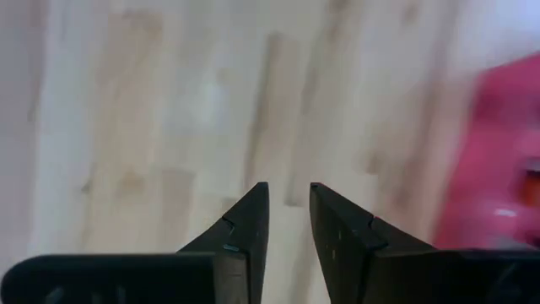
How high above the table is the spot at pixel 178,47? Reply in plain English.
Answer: It's 0 millimeters up.
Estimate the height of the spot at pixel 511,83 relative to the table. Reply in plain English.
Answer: Its height is 40 millimeters.
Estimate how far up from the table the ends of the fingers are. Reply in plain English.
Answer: The tips are 149 millimeters up.
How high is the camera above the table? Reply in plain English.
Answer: It's 253 millimeters up.
